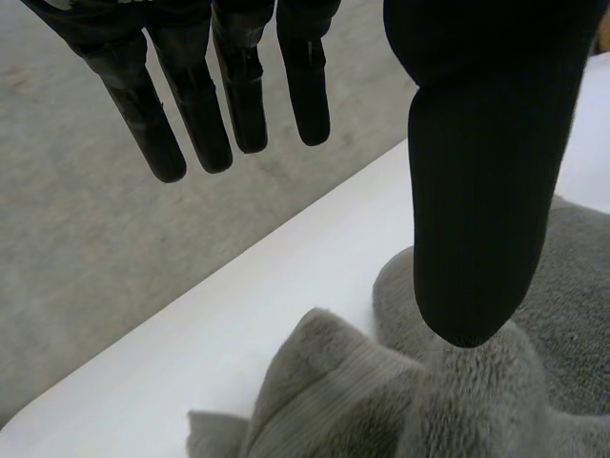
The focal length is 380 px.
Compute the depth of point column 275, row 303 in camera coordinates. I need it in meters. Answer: 0.487 meters
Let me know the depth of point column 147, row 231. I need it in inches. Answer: 25.2 inches
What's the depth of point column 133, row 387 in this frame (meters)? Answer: 0.468 meters
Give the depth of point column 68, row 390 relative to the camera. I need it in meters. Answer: 0.553 meters
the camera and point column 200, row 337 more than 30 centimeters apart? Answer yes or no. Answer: Yes
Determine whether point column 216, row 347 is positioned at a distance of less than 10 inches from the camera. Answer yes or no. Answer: No
